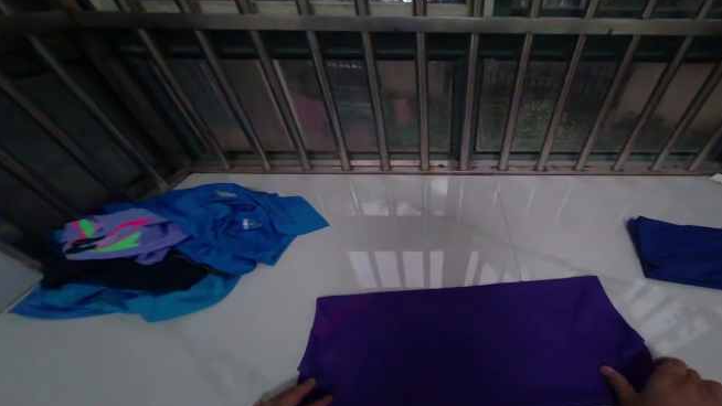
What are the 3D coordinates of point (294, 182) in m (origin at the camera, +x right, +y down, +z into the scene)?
(-0.169, -0.073, 1.008)

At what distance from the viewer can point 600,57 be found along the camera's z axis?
0.59m

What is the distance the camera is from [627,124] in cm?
67.4

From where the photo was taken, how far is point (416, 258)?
1.27 meters

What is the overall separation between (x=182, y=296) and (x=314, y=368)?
274 millimetres

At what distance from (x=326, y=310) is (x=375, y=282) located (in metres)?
0.88

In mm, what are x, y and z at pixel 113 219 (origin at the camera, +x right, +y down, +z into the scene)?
(-403, 38, 701)

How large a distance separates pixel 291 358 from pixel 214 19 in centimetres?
74.3

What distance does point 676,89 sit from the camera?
0.59 metres

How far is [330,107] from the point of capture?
2.579 feet

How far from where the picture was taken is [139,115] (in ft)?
2.98

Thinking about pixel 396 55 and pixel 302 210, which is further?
pixel 302 210

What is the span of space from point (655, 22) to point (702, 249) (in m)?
0.54

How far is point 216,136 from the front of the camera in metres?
0.96

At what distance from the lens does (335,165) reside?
0.95 metres

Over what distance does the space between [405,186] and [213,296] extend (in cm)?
54.6

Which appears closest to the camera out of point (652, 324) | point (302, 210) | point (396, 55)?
point (396, 55)

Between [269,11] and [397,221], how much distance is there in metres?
0.72

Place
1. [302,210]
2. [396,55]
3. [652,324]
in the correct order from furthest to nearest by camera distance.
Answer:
[652,324] → [302,210] → [396,55]

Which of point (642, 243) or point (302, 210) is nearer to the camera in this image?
point (642, 243)

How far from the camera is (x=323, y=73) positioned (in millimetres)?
718

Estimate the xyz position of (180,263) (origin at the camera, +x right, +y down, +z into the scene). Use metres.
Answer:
(-0.283, 0.131, 0.650)
